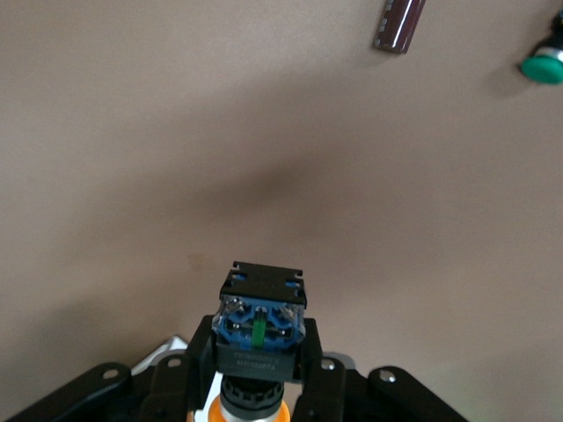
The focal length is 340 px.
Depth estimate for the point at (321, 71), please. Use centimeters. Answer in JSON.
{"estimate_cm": 32}
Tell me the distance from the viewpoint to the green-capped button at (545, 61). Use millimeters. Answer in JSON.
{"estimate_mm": 295}
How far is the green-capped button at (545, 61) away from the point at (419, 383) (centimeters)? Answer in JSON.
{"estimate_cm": 32}
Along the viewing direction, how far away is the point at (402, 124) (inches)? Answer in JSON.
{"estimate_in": 13}
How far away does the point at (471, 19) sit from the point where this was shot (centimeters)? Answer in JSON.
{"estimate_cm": 30}
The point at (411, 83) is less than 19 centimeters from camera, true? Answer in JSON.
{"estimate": false}
